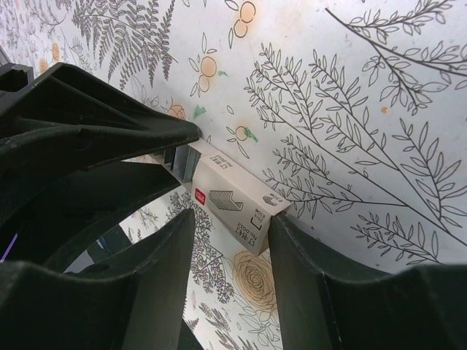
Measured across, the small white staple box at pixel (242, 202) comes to three centimetres.
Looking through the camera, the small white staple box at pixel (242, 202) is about fourteen centimetres away.
